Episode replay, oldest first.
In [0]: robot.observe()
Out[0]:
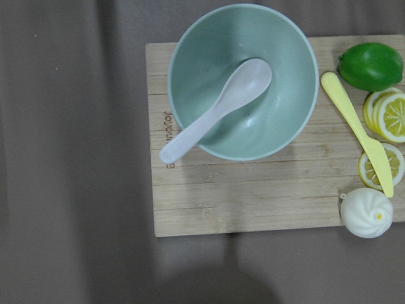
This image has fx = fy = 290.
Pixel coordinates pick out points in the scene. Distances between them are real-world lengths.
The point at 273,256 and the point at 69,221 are 262mm apart.
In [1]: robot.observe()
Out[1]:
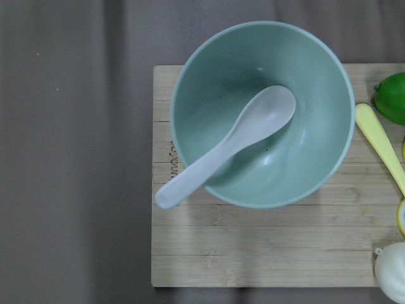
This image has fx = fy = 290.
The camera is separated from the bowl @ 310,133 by 249mm.
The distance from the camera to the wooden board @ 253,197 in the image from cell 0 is 364mm.
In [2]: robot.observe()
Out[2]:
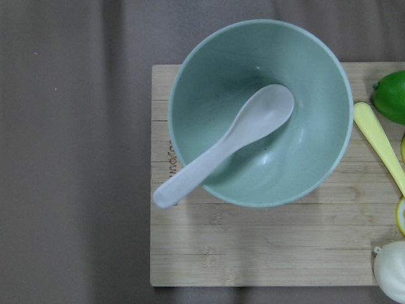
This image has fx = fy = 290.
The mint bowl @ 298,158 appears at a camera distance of 249mm.
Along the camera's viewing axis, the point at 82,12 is 343mm out.
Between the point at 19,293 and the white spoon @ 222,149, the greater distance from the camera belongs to the point at 19,293.
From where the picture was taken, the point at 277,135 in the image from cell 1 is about 263mm away.
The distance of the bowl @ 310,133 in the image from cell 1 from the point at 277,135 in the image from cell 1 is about 29mm.
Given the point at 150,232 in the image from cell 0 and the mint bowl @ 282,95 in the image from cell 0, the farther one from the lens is the point at 150,232 in the image from cell 0.
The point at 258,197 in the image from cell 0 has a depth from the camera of 364mm.
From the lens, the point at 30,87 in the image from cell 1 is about 338mm away.
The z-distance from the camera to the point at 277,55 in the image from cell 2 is 234mm.
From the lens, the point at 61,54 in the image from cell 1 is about 340mm away.
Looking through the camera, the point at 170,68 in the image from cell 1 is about 326mm away.
